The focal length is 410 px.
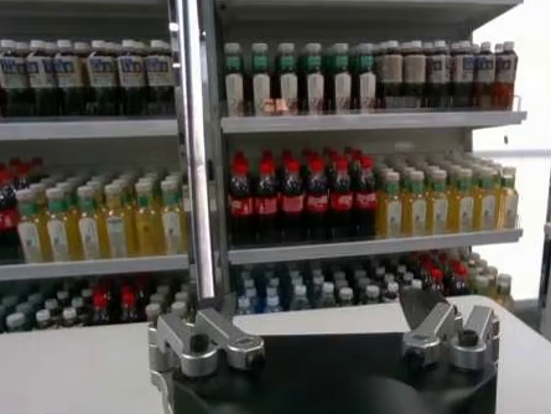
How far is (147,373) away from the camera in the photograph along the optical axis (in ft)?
1.62

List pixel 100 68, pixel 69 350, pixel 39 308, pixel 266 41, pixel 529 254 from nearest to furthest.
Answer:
1. pixel 69 350
2. pixel 100 68
3. pixel 39 308
4. pixel 266 41
5. pixel 529 254

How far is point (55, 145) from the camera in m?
1.40

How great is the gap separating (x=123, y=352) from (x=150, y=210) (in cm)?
63.4

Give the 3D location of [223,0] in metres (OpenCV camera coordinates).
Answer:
(-0.132, -0.529, 1.069)

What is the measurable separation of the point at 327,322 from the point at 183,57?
0.68 metres

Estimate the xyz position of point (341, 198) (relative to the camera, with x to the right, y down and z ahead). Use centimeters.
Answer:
(18.6, -2.2, 114.6)

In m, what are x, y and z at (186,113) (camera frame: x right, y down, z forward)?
(-0.202, -0.214, 0.963)

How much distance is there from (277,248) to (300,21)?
0.73m

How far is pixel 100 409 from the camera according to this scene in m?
0.44

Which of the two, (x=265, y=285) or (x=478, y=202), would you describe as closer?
(x=478, y=202)

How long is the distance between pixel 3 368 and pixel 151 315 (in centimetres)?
63.8

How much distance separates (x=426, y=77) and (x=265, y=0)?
493mm

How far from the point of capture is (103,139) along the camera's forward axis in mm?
1407

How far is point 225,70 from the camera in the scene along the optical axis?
1122 mm

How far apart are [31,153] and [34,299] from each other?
18.60 inches

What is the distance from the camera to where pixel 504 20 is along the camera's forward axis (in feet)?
5.06

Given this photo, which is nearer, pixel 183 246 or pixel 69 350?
pixel 69 350

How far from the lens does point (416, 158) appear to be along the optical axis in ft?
4.54

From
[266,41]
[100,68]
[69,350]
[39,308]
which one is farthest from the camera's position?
[266,41]

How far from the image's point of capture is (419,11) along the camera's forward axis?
3.997ft

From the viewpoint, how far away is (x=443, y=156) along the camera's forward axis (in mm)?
1380

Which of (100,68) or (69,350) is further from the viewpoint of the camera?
(100,68)
